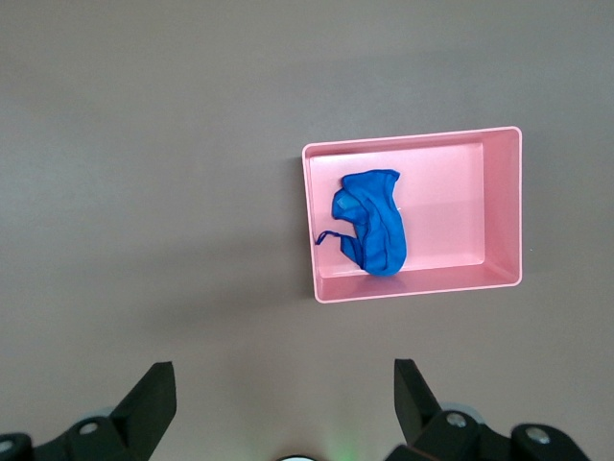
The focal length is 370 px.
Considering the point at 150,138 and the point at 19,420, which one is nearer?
the point at 150,138

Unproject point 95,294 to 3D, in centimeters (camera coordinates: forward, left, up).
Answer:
(67.2, 39.0, -11.4)

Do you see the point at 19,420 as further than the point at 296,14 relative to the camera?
Yes

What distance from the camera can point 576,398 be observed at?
0.708 metres

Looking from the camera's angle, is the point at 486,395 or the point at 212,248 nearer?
the point at 212,248

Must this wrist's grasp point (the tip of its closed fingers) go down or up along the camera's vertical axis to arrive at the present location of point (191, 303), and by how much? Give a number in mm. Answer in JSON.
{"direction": "down", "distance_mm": 69}

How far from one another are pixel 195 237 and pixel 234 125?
207 millimetres

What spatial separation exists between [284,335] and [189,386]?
20.9 centimetres

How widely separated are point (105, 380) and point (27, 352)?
5.97 inches

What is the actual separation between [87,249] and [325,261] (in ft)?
1.398

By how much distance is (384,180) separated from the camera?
2.069 ft

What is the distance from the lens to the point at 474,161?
64.0 centimetres

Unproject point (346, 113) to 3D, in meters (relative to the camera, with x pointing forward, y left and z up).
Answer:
(0.625, -0.063, 0.199)

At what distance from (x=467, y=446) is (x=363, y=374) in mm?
644

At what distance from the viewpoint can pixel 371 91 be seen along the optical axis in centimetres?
61.9

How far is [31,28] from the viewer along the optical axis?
60.2 cm

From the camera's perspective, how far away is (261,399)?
70.6cm

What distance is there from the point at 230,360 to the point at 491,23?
29.10 inches

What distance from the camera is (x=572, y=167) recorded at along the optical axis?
63.9 centimetres

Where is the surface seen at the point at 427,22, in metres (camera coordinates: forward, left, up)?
(0.602, -0.193, 0.342)

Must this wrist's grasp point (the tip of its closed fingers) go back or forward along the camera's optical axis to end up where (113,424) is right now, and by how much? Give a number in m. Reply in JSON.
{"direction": "back", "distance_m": 0.053}

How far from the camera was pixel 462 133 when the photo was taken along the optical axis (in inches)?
21.14

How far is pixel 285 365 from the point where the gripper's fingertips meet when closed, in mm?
565

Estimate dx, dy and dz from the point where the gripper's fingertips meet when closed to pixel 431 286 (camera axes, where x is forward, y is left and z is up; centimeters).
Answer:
(43.1, -20.6, -2.8)

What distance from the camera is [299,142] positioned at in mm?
632
